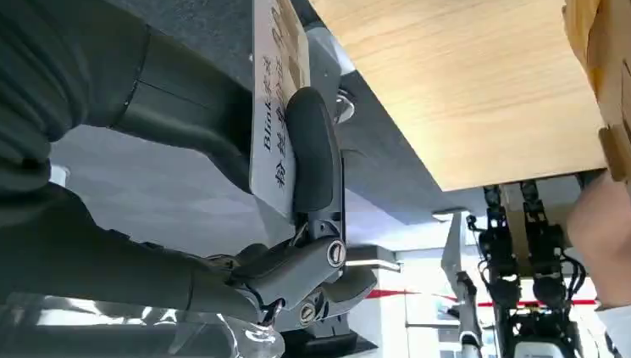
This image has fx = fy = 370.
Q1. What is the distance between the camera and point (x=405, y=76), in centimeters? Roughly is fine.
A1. about 28 centimeters

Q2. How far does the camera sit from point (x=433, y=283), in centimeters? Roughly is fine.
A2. about 525 centimeters

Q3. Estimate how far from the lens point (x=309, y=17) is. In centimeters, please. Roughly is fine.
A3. about 121 centimeters

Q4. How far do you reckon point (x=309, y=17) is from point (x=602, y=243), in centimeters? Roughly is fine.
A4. about 100 centimeters

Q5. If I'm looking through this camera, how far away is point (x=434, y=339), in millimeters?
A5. about 5097 millimeters

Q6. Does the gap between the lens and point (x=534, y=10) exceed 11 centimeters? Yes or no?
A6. yes

